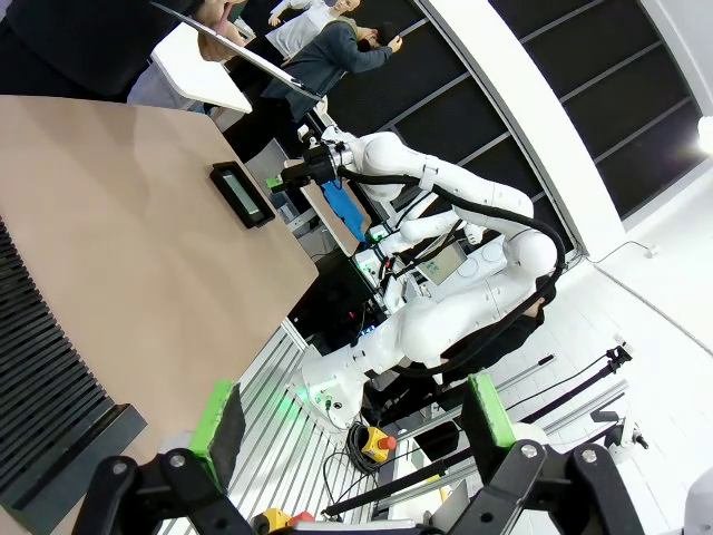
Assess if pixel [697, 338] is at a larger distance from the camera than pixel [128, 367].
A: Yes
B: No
A

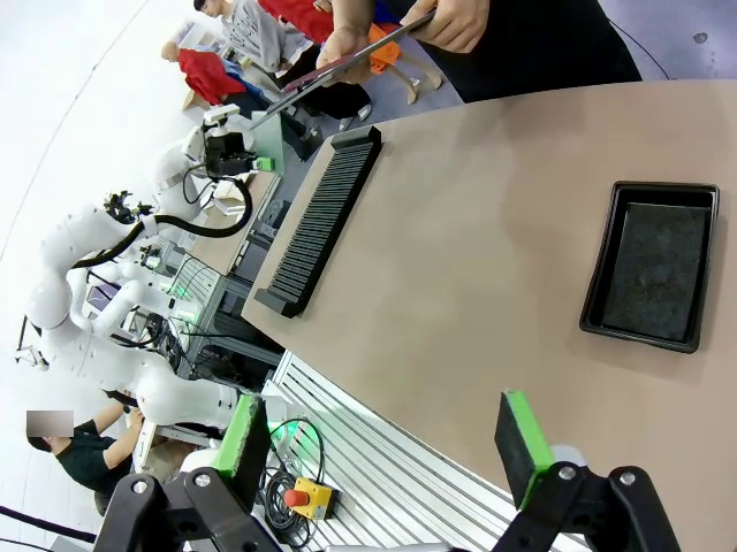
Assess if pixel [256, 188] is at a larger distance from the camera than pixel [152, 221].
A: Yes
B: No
A

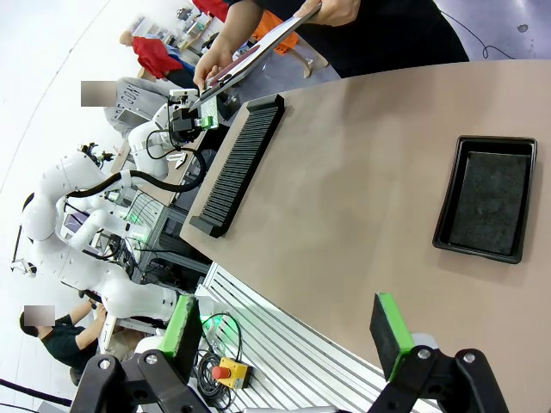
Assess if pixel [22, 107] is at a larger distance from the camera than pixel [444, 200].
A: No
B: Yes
B

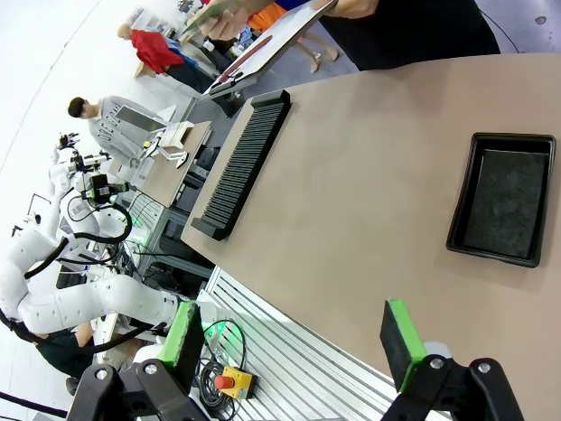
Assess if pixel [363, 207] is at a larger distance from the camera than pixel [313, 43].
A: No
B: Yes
A

